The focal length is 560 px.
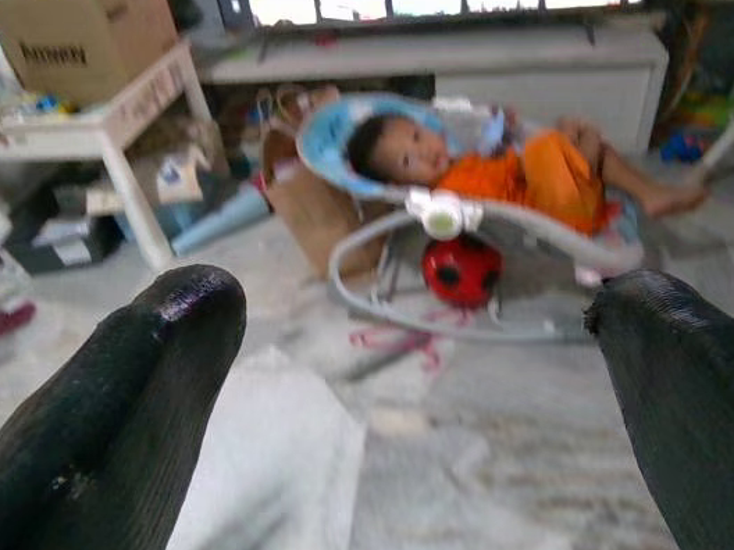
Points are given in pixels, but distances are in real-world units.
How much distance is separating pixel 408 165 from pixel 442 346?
0.336 metres

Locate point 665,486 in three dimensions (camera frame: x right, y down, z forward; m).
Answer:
(0.045, 0.032, 0.085)

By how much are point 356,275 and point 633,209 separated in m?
0.522

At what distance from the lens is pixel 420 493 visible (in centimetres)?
84.9

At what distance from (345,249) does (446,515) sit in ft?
1.495

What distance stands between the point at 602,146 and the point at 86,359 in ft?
3.393

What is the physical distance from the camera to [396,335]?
1.072 meters

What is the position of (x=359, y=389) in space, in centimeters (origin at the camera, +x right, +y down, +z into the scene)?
(-1.4, 20.1, 99.4)

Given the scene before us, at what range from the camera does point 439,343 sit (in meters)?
1.044

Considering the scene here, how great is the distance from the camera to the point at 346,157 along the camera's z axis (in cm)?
98.2

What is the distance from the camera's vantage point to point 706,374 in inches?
2.79

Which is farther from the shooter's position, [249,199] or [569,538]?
[249,199]

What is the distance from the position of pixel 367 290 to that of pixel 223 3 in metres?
0.933

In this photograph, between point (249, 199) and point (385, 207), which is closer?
point (385, 207)

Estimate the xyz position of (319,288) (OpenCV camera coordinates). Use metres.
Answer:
(-0.102, 0.028, 1.199)

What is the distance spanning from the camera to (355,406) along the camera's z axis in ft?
3.186

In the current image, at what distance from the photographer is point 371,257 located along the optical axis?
3.696 feet

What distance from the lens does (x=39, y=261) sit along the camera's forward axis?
1.324 m

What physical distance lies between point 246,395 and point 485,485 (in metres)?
0.442

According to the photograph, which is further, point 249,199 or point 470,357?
point 249,199

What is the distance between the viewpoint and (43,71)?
48.02 inches
